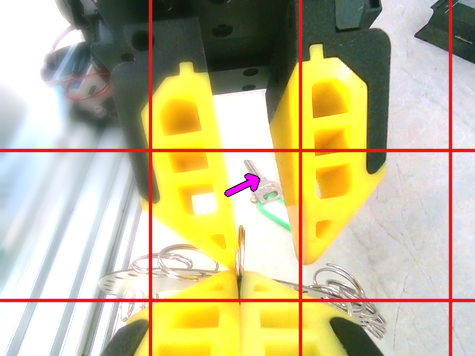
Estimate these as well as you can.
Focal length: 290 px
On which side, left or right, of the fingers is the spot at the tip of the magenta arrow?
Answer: right
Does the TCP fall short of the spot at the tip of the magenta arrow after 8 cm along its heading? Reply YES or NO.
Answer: YES
